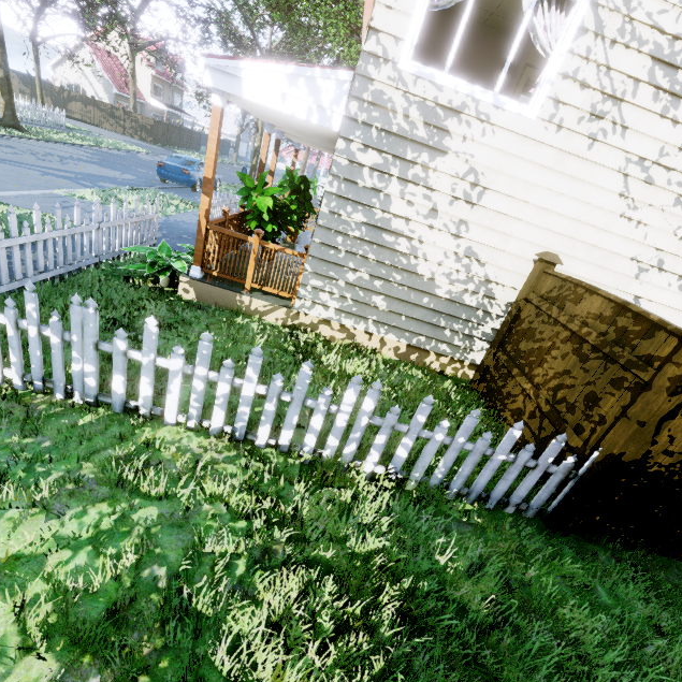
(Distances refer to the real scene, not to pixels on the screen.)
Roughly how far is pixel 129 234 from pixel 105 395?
4759mm

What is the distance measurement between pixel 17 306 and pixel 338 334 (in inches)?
175

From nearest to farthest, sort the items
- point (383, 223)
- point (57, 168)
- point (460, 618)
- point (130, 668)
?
point (130, 668) → point (460, 618) → point (383, 223) → point (57, 168)

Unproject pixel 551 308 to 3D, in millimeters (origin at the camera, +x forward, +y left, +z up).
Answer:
(4817, -2949, 449)

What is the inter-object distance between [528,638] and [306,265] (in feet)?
16.6

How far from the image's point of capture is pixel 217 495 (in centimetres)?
283

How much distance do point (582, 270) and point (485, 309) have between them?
1589mm

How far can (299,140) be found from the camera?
10.1m

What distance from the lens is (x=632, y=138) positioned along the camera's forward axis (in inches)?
189

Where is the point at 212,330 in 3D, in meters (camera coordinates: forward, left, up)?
(5.31, 1.99, 0.16)

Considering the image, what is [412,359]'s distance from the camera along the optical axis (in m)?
6.25

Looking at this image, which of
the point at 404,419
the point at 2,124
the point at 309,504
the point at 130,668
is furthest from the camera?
the point at 2,124

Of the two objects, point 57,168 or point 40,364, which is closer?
point 40,364

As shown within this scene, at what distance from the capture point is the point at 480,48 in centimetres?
722

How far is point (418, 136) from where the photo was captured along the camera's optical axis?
4867 millimetres

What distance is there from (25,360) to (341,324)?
4.21m

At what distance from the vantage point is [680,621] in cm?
308

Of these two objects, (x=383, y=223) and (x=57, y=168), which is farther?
(x=57, y=168)

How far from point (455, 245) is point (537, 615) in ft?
15.2

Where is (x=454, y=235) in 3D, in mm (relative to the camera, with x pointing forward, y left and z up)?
(5428, -1797, 1658)

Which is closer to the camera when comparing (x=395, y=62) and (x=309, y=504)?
(x=309, y=504)

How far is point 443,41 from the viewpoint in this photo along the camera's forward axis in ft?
23.6

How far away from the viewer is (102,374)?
378 cm
